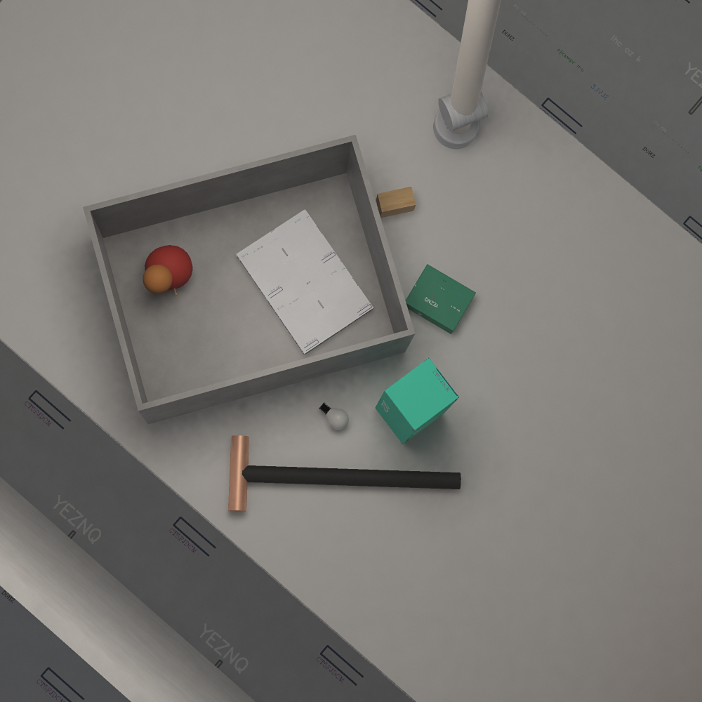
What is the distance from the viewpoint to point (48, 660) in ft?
9.98

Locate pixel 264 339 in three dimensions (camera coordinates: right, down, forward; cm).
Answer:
(-13.1, -1.7, 229.6)

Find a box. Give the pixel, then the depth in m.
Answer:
(439, 299), 2.293 m

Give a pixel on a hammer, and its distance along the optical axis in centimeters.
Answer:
[321,476], 224.6 centimeters

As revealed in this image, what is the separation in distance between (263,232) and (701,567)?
2.720ft

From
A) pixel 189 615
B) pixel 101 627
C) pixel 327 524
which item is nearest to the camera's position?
pixel 101 627

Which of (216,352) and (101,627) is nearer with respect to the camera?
(101,627)

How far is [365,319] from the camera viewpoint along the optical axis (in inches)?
90.90

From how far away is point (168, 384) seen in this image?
227.8 cm

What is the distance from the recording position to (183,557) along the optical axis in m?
3.09

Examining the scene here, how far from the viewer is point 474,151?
236.2 centimetres

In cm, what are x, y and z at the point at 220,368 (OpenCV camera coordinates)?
(-19.6, 2.6, 228.6)

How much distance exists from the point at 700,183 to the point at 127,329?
1.51 meters

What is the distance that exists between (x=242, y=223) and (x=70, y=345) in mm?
318

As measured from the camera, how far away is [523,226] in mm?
2347

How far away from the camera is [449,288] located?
2296mm

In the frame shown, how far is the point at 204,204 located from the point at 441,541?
615mm

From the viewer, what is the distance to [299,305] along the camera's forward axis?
2295 millimetres

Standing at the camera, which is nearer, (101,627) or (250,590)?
(101,627)
